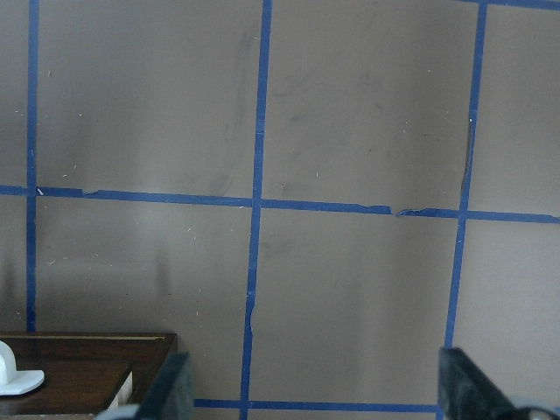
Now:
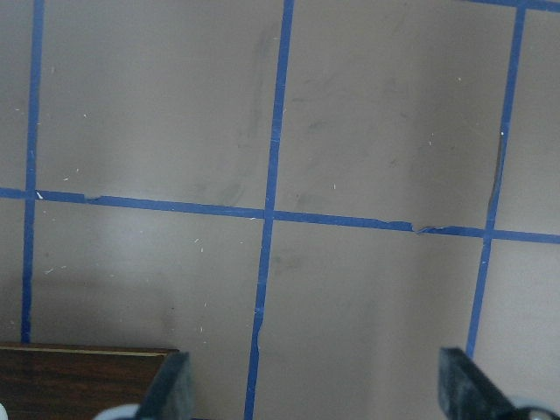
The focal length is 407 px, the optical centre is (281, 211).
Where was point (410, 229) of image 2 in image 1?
[389, 212]
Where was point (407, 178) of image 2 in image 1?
[384, 164]
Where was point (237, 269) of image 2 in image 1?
[228, 256]
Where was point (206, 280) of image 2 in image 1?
[200, 266]
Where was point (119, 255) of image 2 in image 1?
[117, 246]
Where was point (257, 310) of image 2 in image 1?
[249, 293]
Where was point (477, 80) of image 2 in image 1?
[445, 72]
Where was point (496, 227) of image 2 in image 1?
[469, 208]
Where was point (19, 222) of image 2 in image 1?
[22, 218]
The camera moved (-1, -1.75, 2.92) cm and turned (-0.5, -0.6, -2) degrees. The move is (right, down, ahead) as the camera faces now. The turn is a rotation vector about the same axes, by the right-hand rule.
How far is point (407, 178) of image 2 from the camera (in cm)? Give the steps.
Match in image 1: (384, 164)
Lens distortion: small
Without the rotation = (384, 164) rotated by (0.5, 0.6, 2) degrees = (390, 164)
Parallax in x = 390 − 407 = -17 px
Pixels from centre = 390 − 281 = 109 px
Depth = (focal length × move right − pixels from centre × move ahead) / parallax = (407 × (-1) − 109 × 2.92) / (-17) = (-407 − 318.28) / (-17) = -725.28 / (-17) = 42.7 cm
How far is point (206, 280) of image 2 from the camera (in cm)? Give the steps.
Match in image 1: (200, 266)
Lens distortion: small
Without the rotation = (200, 266) rotated by (0.5, 0.6, 2) degrees = (203, 260)
Parallax in y = 260 − 280 = -20 px
Pixels from centre = 260 − 211 = 49 px
Depth = (focal length × move down − pixels from centre × move ahead) / parallax = (407 × (-1.75) − 49 × 2.92) / (-20) = (-712.25 − 143.08) / (-20) = -855.33 / (-20) = 42.8 cm
